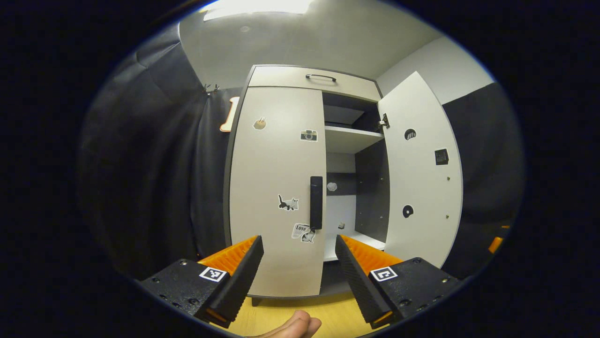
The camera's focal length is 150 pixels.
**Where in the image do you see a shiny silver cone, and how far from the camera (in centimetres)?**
I'd need a view that shows the shiny silver cone, and this one doesn't.

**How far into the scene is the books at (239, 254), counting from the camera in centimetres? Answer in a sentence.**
The camera can't see the books from here.

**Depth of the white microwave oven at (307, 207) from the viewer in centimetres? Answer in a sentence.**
There isn't a white microwave oven in this view.

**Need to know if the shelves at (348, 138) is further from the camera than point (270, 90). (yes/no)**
Yes.

